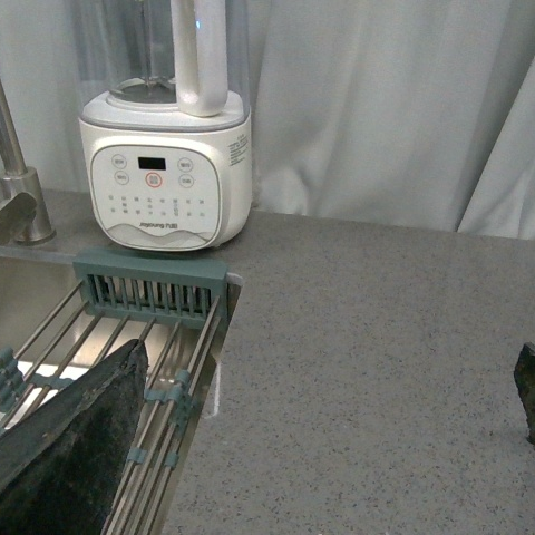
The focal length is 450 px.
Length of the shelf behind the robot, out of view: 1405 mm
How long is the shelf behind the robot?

1405 mm

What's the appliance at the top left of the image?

It's a countertop blender with a clear jug and a control panel on its base.

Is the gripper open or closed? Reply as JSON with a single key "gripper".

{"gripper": "open"}

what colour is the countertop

Speckled grey

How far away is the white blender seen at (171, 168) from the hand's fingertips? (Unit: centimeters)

42.9

